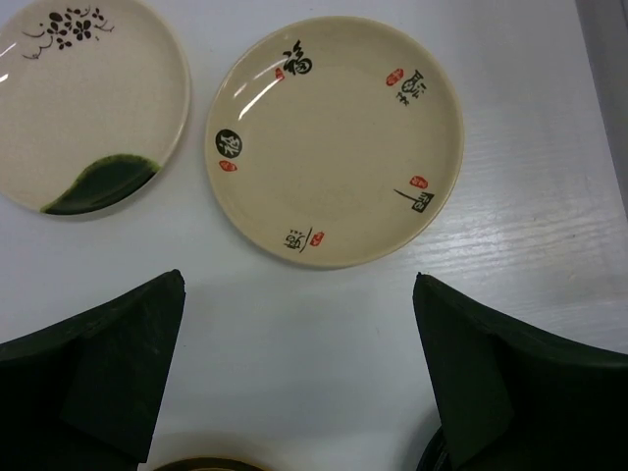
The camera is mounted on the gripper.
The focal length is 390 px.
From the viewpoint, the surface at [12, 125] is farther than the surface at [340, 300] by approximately three centimetres.
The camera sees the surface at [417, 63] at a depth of twenty-three centimetres.
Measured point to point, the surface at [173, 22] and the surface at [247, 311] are twenty centimetres apart.
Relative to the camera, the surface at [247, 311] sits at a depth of twenty-three centimetres.
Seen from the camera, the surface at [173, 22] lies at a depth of twenty-six centimetres.
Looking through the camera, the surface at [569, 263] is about twenty-two centimetres away.
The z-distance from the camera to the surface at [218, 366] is twenty-three centimetres.
